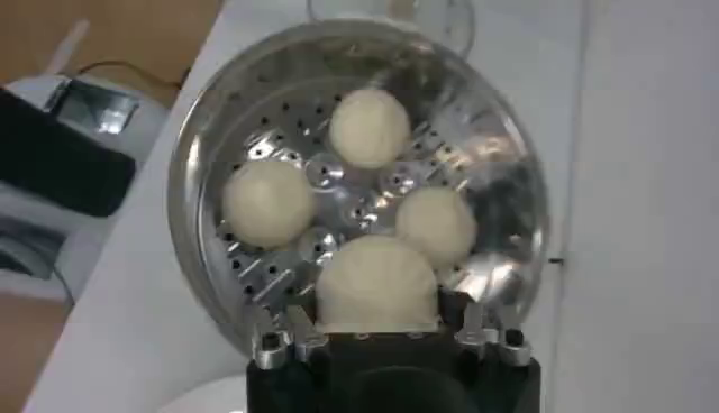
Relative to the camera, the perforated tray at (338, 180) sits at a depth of 0.35m.
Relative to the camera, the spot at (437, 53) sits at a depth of 0.32m.
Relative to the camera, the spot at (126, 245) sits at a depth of 0.43m.
